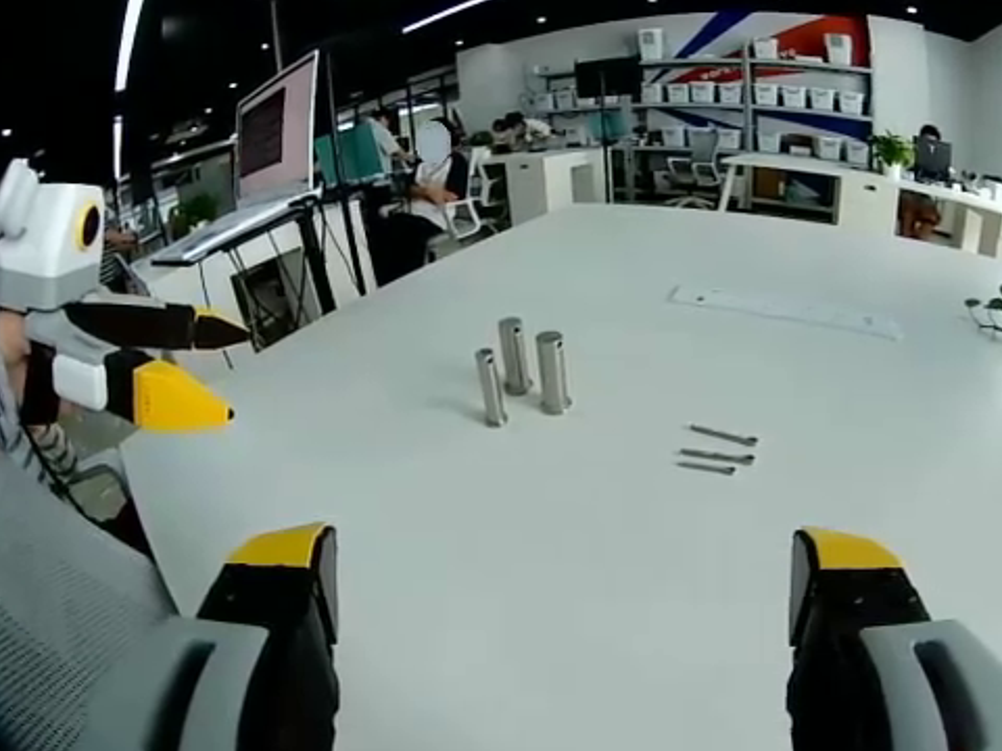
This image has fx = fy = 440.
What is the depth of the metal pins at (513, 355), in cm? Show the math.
Physical size ≈ 6.8 cm
Opposite edges: (509, 317), (518, 394)
Size in pixels = sqrt((518 - 509)^2 + (394 - 317)^2) = 78 px
Depth = focal length * physical size / size in pixels = 440 * 6.8 / 78 = 38.4 cm
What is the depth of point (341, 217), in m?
1.913
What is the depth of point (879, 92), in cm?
316.1
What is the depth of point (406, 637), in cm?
18.1
